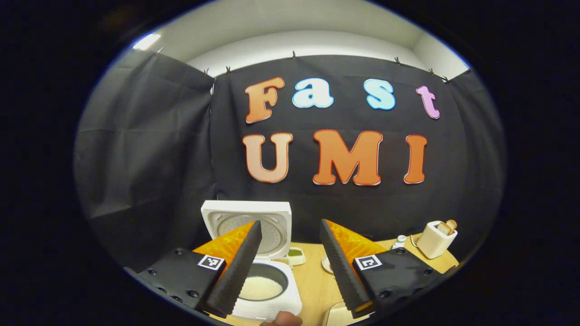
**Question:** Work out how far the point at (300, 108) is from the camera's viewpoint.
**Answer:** 757 mm

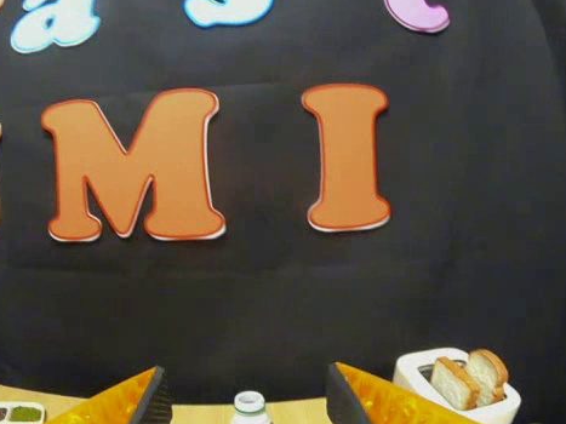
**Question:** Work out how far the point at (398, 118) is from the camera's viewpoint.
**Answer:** 742 mm

